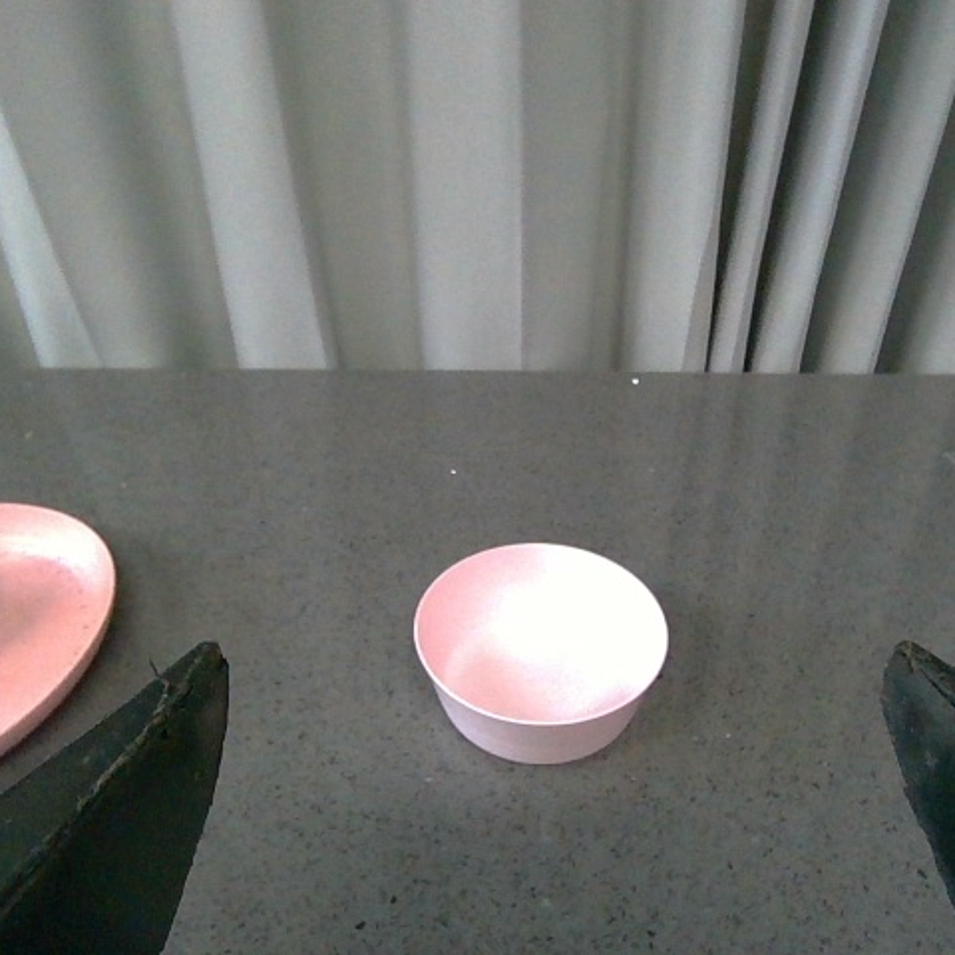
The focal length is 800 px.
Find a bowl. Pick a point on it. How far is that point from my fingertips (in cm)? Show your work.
Where the fingertips would meet: at (552, 665), depth ≈ 10.0 cm
Bowl: at (540, 637), depth ≈ 43.1 cm
Forward = object depth - fingertip depth = 43.1 - 10.0 = 33.1 cm
Right of the fingertips ≈ 1.9 cm
Down from the fingertips ≈ 5.9 cm
Total distance = √(forward² + right² + down²) = √(33.1² + 1.9² + 5.9²) = 33.7 cm
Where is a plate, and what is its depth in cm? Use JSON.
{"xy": [36, 568], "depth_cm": 47.5}
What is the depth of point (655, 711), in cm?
39.3
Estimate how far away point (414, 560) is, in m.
0.491
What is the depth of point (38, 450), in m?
0.599
